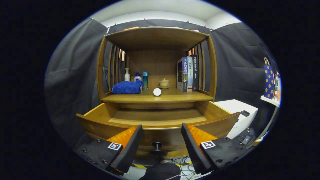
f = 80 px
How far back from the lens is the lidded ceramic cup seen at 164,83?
I'd say 604 millimeters.
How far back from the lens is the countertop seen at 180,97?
I'd say 392 millimeters.
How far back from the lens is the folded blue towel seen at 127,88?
I'd say 453 millimeters.
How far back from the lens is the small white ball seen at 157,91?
I'd say 406 millimeters.
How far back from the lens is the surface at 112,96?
I'd say 410 millimeters.
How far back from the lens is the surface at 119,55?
I'd say 505 millimeters.
